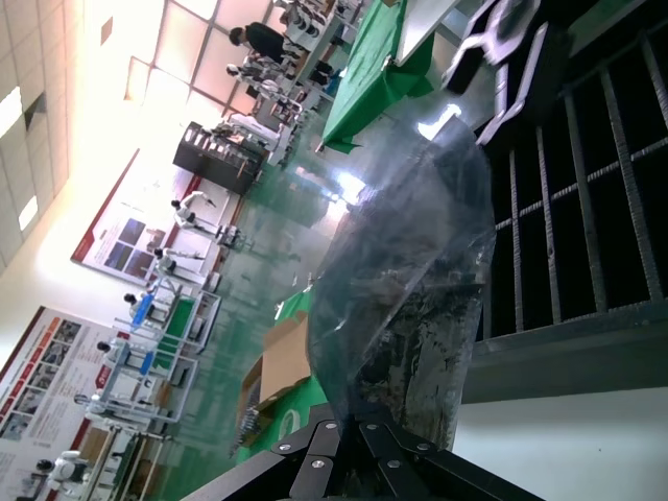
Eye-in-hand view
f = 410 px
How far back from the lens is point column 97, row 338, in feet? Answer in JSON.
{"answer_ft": 21.7}
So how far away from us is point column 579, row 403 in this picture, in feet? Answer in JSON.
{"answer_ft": 1.5}
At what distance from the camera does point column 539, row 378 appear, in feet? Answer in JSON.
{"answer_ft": 1.4}
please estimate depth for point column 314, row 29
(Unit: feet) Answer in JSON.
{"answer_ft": 13.0}
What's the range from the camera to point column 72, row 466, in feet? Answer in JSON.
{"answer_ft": 17.8}
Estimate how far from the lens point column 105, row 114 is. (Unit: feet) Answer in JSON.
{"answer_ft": 23.8}
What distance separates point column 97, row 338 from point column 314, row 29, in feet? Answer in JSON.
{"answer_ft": 18.9}
